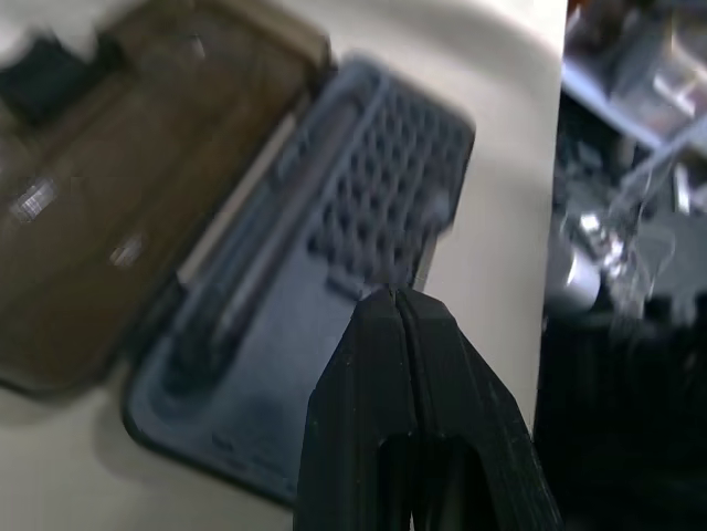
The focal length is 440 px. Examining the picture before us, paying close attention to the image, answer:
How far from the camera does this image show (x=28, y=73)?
0.158 m

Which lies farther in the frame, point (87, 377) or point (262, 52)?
point (262, 52)

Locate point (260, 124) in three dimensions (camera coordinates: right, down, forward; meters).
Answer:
(-0.040, -0.062, 0.188)

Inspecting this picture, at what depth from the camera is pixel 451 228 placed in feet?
0.689

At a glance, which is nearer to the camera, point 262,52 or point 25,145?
point 25,145

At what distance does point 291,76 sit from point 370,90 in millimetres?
39

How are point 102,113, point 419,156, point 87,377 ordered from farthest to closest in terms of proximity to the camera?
point 419,156
point 102,113
point 87,377

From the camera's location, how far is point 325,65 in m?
0.222

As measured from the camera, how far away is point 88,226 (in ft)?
0.454

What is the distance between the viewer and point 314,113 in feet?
0.656

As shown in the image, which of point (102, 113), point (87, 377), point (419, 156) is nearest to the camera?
point (87, 377)

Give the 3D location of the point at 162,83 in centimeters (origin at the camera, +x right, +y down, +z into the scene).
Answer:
(-7.9, -7.6, 17.9)

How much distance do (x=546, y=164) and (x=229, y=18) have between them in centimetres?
19.9

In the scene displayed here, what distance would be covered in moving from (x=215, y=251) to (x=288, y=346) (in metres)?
0.042

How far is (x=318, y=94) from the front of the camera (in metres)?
0.209

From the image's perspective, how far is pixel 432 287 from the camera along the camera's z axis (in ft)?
0.621

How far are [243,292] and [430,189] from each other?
102 mm

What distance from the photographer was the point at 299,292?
0.155 m

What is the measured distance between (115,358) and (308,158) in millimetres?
105

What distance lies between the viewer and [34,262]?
0.127m

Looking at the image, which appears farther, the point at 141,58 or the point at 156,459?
the point at 141,58

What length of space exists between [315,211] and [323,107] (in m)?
0.061

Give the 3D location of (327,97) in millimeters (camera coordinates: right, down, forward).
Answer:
(-12, -80, 206)
